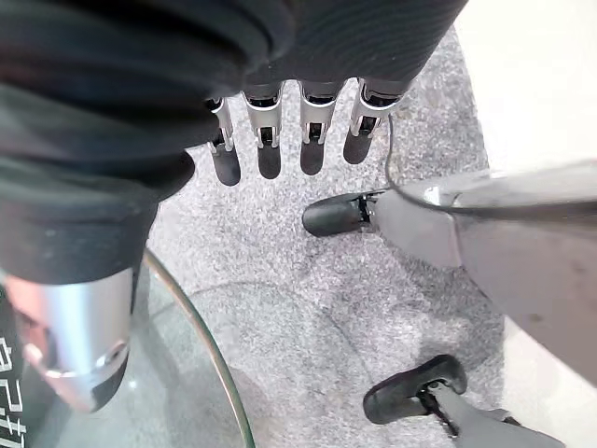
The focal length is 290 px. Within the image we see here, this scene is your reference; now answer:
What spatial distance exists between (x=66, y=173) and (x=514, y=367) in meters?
0.746

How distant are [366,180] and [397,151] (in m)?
0.076

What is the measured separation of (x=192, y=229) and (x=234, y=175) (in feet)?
1.416

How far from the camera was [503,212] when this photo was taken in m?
0.154

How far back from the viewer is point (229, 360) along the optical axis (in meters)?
0.588

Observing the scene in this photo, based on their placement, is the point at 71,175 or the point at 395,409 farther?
the point at 395,409

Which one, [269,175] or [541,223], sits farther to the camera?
[269,175]

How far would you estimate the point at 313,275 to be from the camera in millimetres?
568

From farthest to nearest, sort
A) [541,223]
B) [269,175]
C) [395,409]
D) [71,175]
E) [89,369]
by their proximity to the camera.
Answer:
[395,409] > [269,175] > [541,223] > [89,369] > [71,175]

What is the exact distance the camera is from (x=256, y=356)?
0.584m

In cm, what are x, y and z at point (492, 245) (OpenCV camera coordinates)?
(11.5, 0.3, 16.2)

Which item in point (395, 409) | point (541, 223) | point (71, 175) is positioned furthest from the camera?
point (395, 409)

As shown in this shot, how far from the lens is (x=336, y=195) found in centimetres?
55.7

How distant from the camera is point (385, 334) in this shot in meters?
0.569

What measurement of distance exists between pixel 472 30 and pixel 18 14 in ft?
2.286

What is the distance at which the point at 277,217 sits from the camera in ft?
1.854

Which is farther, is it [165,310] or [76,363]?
[165,310]

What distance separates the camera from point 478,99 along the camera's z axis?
525 mm

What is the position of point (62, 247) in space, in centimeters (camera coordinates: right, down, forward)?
(-3.5, 0.1, 4.7)

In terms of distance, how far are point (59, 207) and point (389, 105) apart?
12.5 centimetres

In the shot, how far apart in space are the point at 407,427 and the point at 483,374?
7.08 inches

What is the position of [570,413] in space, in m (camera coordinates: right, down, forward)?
(0.558, 0.339, 0.560)

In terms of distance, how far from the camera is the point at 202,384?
0.596 meters
